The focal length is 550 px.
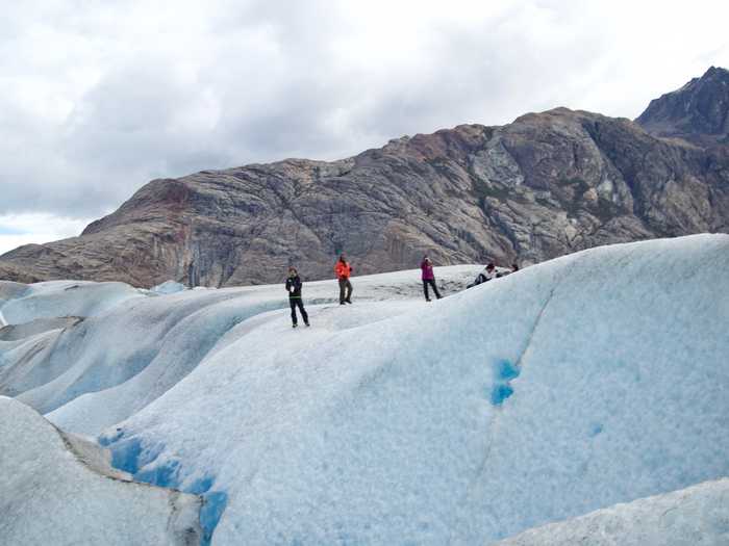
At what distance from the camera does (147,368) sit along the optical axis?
2033cm

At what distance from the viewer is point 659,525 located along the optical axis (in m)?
4.57

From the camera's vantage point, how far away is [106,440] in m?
12.1

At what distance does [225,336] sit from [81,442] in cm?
750

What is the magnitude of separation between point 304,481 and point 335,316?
26.6ft

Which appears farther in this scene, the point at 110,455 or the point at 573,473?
the point at 110,455

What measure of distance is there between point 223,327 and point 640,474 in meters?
16.1

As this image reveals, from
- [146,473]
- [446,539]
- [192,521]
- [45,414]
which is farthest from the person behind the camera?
[45,414]

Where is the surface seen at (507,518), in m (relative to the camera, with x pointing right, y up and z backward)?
(1.83, -3.15, -7.03)

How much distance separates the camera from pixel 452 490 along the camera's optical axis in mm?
7531

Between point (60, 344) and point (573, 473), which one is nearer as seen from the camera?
point (573, 473)

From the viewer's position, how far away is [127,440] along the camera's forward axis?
38.4ft

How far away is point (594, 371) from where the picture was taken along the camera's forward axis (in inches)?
315

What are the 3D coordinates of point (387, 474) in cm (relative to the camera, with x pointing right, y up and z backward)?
(34, -293, -797)

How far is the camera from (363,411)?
9000 mm

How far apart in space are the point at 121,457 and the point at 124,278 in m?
69.6

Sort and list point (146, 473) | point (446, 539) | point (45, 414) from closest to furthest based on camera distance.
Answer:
point (446, 539), point (146, 473), point (45, 414)

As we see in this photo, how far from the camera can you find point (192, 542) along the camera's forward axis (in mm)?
8086

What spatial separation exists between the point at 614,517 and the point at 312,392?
236 inches

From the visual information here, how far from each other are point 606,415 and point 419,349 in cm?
323

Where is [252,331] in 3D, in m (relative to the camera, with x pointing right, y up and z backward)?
(-3.39, -1.77, -16.64)

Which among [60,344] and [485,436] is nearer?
[485,436]

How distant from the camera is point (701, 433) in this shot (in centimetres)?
671
